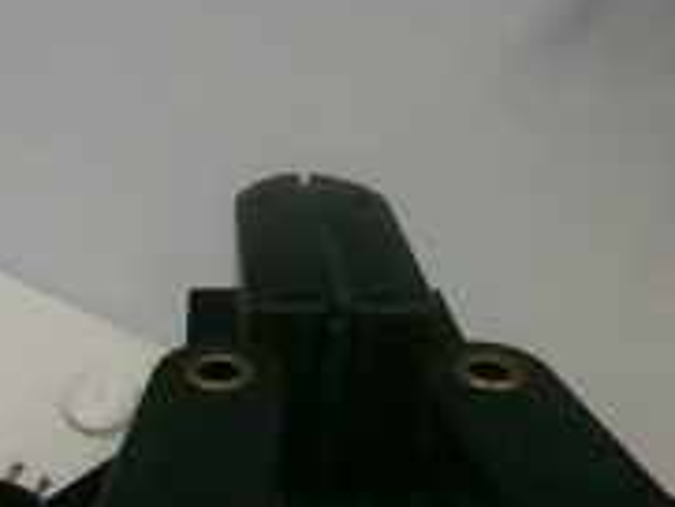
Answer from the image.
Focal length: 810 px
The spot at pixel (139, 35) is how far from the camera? 11.1 in.
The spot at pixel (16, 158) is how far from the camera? 9.4 in.
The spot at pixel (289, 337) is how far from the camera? 3.1 in.
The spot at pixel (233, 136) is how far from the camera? 9.9 in.
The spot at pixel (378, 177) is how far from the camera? 9.6 in.
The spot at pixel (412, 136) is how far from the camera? 10.1 in.
